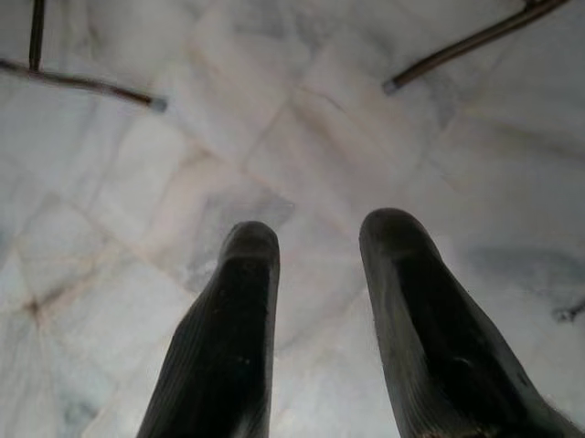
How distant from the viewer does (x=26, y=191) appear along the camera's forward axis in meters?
0.827

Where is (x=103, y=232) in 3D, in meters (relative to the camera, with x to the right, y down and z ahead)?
(-0.396, 0.026, 0.766)

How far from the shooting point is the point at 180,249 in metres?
0.713

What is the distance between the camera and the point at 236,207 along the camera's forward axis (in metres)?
0.696

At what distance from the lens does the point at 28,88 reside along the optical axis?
2.802ft

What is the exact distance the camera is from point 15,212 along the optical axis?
82.5 cm

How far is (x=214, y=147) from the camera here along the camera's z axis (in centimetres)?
73.0

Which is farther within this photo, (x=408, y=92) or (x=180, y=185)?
(x=180, y=185)

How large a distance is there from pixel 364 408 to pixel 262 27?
0.751 metres

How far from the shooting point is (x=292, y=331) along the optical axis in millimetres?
650

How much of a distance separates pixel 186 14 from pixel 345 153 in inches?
19.42

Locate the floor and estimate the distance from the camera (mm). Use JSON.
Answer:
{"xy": [137, 182], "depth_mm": 766}

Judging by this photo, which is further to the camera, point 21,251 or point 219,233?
point 21,251

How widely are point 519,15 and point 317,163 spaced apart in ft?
1.219

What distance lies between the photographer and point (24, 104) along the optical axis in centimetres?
85.2

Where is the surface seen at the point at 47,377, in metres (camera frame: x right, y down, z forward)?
(-0.500, 0.318, 0.745)

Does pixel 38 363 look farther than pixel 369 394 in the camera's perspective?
Yes

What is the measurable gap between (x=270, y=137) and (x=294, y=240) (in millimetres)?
202
